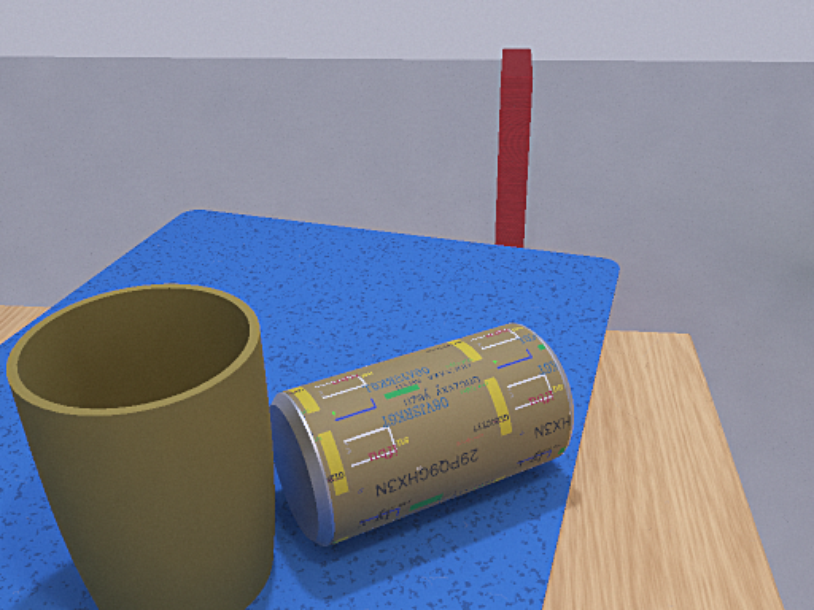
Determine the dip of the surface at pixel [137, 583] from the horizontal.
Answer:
about 86 degrees
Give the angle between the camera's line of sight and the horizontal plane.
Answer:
about 30 degrees
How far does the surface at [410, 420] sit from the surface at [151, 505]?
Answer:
about 10.6 centimeters
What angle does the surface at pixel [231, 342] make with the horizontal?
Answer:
about 90 degrees
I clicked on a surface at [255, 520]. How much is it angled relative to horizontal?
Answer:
about 86 degrees
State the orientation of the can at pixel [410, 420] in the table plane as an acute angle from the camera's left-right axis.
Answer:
about 27 degrees
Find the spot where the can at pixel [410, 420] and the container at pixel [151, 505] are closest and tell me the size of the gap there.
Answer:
about 0.7 centimeters
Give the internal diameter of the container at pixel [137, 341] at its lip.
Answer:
about 7.8 centimeters
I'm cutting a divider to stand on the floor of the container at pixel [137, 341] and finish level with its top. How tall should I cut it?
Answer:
about 10.7 centimeters
